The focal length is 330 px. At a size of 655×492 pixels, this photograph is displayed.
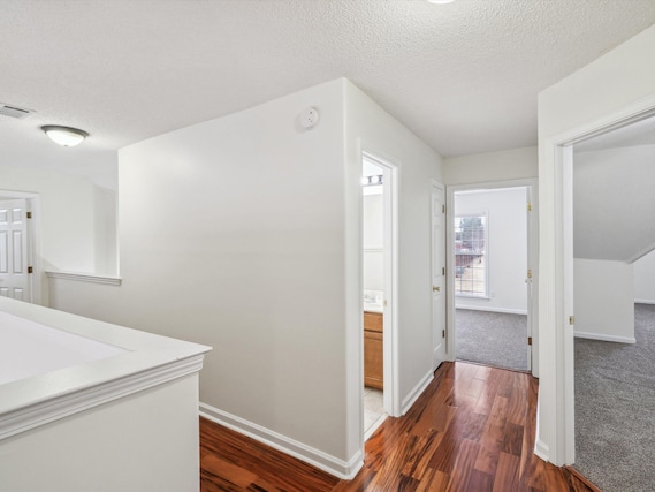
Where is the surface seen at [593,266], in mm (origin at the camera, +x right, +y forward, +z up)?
(3710, 4607, -287)

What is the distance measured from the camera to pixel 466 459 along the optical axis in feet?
7.15

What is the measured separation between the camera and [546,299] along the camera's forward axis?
214cm

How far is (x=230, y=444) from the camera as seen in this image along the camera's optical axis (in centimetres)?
236

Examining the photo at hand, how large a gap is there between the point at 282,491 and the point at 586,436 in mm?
2188

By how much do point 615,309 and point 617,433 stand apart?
2.81 metres

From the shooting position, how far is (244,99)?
2.30 metres

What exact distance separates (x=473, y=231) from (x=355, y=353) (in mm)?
5551

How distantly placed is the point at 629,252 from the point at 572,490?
11.8ft

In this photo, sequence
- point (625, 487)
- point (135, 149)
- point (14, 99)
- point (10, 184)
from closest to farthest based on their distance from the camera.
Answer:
point (625, 487) < point (14, 99) < point (135, 149) < point (10, 184)

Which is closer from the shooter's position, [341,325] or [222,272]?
[341,325]

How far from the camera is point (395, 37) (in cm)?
160

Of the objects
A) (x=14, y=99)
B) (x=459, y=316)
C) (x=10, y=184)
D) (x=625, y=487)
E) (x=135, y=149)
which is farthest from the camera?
(x=459, y=316)

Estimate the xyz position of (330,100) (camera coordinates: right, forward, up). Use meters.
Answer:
(0.02, 2.02, 0.88)

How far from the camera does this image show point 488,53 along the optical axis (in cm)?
175

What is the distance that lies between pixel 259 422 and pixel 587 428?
8.07ft

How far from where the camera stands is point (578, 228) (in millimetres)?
4048

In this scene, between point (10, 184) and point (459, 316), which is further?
point (459, 316)

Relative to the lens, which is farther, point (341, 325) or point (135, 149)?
point (135, 149)

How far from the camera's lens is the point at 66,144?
2.94m

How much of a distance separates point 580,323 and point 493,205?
261cm

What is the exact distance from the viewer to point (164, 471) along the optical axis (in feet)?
3.74

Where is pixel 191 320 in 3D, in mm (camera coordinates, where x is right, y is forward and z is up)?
(-1141, 2819, -628)
